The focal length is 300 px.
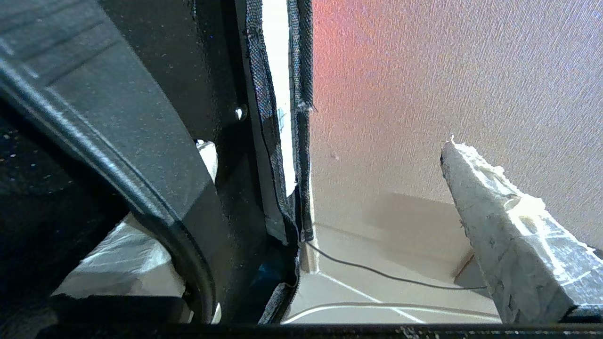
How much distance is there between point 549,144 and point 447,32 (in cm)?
13.1

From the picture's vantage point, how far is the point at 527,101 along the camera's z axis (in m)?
0.24

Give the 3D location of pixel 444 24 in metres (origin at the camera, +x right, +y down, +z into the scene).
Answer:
(0.111, -0.116, 0.236)

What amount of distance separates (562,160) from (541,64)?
9.4 cm

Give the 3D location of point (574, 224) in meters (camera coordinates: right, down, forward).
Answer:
(0.269, 0.053, 0.295)

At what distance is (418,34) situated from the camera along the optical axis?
25.2 centimetres

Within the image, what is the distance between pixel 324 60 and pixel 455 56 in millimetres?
127

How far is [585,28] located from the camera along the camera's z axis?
0.19m

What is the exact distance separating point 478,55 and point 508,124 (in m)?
0.07

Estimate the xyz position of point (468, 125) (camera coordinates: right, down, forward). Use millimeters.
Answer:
(156, -44, 284)

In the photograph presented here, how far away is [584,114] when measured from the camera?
227mm

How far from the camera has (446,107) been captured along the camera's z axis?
0.932 feet

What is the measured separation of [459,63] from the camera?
0.823ft

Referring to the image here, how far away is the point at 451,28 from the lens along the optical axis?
0.24 meters

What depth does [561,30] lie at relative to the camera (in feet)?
0.66

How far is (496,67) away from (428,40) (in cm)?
5.8

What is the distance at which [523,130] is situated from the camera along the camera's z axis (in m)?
0.26

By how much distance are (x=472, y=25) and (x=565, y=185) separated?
6.82 inches
